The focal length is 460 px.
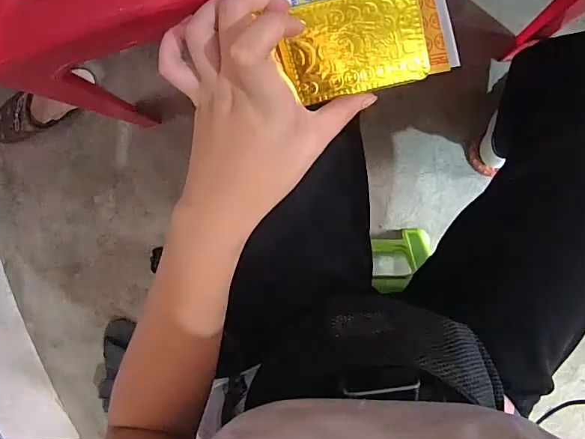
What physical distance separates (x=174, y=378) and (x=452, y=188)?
62.1 cm

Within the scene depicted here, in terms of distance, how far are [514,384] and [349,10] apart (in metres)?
0.358

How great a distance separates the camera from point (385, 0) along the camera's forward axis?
270 millimetres

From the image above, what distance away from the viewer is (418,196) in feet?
2.584

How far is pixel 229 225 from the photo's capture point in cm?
27.1

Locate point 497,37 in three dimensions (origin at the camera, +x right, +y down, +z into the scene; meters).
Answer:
(0.361, -0.325, 0.718)

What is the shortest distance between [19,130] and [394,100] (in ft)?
2.315

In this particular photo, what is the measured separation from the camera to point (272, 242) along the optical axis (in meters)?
0.362

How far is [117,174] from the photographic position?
828 mm

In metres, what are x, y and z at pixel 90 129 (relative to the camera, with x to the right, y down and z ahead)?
(-0.385, -0.169, 0.808)

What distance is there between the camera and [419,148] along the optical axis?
2.537ft

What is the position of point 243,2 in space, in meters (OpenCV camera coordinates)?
(-0.028, -0.118, 0.231)

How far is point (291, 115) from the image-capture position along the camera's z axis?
0.834ft

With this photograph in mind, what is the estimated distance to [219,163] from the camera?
26.0 cm

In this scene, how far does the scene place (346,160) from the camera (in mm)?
387
